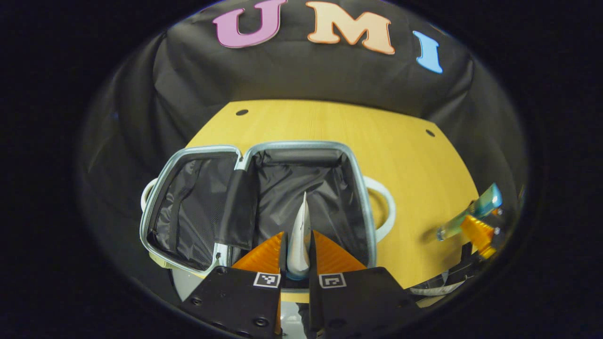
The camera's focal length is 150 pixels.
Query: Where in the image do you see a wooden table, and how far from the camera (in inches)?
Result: (405, 155), 15.5 inches
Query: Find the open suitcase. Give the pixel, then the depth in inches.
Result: (301, 150), 12.0 inches
